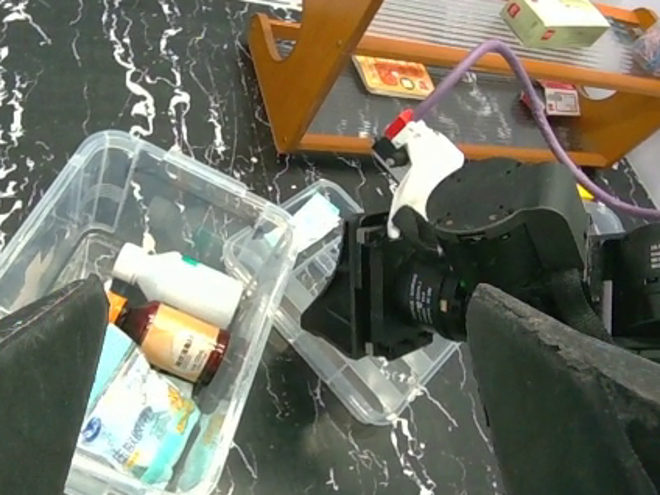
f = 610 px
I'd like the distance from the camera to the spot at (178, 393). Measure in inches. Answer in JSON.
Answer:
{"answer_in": 17.2}
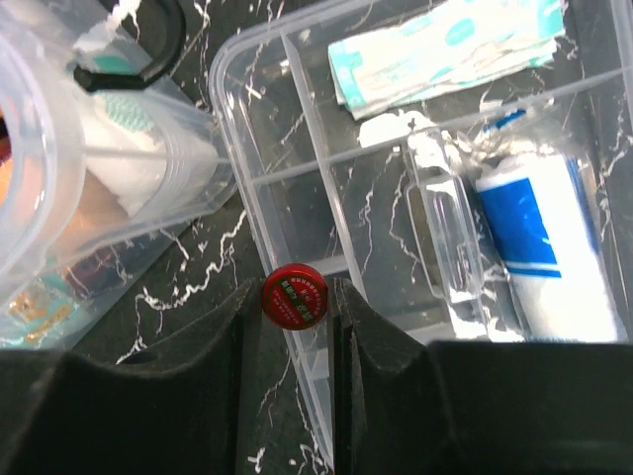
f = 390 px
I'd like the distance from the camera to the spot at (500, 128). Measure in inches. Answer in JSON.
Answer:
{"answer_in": 6.6}
